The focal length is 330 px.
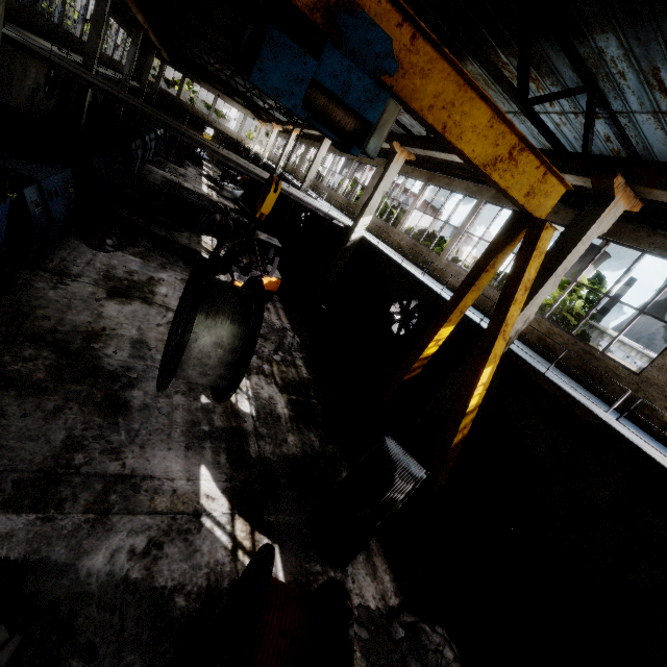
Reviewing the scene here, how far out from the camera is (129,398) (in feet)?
20.7

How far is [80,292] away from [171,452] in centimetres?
519

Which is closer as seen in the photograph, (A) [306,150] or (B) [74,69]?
(B) [74,69]

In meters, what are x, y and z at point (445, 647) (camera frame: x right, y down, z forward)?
(1.66, 4.66, 4.95)

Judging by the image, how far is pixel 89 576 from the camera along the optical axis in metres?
3.90

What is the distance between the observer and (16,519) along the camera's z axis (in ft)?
13.1

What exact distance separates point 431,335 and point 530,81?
683cm

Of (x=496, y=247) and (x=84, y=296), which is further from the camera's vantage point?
(x=84, y=296)

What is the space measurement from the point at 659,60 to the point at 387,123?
18.7ft

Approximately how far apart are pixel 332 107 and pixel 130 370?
617 centimetres

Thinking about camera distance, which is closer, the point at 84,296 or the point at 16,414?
the point at 16,414

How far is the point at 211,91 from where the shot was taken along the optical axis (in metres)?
43.6

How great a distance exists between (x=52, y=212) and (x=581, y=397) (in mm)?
13027

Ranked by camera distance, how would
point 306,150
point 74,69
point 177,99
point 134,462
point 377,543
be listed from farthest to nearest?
point 177,99 > point 306,150 > point 74,69 > point 377,543 > point 134,462

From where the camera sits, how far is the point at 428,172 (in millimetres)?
16500

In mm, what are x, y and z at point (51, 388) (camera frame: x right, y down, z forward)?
(-4791, 930, 5668)

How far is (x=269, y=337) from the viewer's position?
10.9m

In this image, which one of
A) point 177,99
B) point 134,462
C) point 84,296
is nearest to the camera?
point 134,462

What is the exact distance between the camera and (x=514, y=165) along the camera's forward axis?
209 inches

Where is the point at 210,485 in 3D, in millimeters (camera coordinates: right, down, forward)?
(-2090, 2566, 5645)

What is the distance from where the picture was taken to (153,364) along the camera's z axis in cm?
739

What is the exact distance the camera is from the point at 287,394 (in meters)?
8.99

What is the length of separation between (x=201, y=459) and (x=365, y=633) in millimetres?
3723
